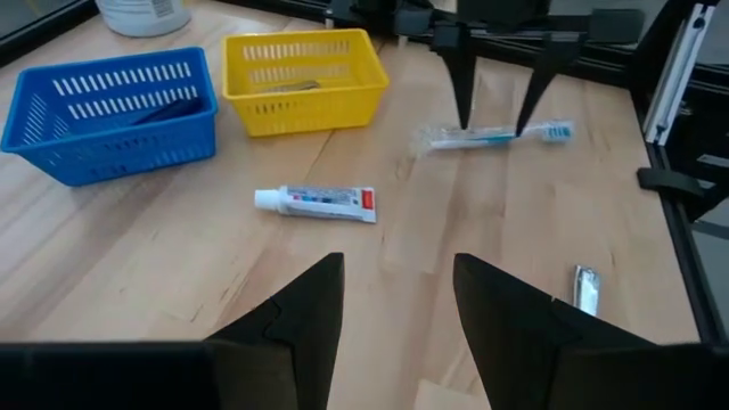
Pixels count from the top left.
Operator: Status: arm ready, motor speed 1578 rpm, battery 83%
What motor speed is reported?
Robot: 1578 rpm
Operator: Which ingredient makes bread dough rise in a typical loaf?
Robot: Yeast
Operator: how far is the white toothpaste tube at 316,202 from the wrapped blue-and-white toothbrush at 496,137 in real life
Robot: 20.6 cm
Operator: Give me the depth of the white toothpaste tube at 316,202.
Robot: 30.3 cm
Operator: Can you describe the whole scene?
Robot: A light wooden table holds a blue basket and a yellow basket, each with something inside, along with a white tube, a wrapped toothbrush and a small shiny silver item. The black fingers of the near gripper frame the bottom of the view, while a second black gripper reaches down over the toothbrush. Part of a white container is visible at the top left.
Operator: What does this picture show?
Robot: It shows a wooden tabletop seen from a robot's gripper, with plastic baskets, a small tube and a wrapped toothbrush on it, and another gripper reaching in.
